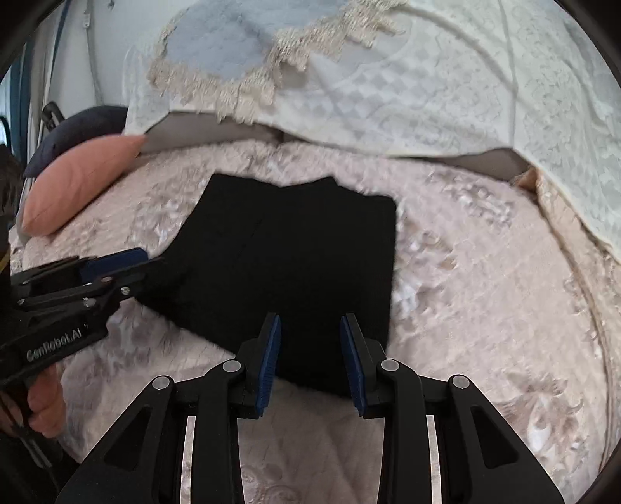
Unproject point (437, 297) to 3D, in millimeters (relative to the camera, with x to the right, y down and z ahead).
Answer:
(105, 30, 172)

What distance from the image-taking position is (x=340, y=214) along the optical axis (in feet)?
0.718

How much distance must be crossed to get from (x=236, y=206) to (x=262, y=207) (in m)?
0.027

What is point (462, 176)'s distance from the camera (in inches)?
12.94

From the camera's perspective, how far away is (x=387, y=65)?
0.296 metres

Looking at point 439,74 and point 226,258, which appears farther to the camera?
point 439,74

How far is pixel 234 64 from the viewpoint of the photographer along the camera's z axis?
38.6 cm

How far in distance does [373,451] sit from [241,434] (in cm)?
7.8

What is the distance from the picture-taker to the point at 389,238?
0.656 feet

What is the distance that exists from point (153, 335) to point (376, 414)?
0.183 meters

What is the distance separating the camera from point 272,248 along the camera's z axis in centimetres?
19.6

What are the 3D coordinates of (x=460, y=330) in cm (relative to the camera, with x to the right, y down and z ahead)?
(11.5, 5.3, 14.8)

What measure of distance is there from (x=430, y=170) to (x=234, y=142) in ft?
1.435

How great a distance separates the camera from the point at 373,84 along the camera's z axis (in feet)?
1.063

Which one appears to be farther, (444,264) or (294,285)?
(444,264)

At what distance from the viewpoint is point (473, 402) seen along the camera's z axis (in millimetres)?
51

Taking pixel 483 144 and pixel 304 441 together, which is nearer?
pixel 304 441

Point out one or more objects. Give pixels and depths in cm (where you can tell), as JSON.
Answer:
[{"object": "dark cushion", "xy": [82, 124]}, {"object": "pink cushion", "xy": [78, 186]}, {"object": "pants", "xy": [295, 248], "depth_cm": 19.4}]
